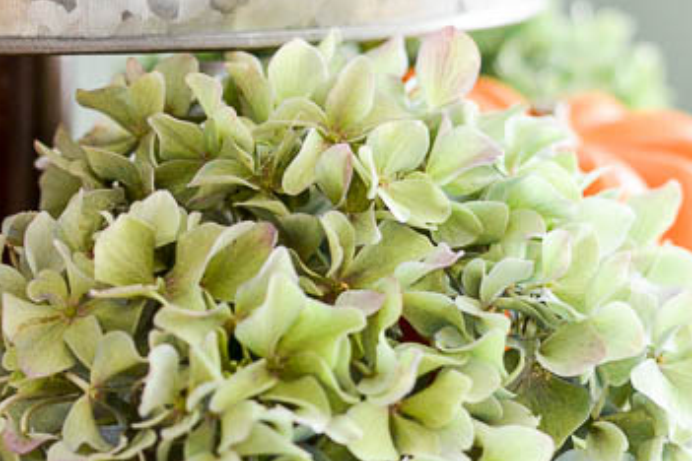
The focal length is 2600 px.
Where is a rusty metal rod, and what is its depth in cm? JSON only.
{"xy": [24, 123], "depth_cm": 67.7}
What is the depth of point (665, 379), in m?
0.529
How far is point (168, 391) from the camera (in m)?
0.500
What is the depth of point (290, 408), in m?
0.502
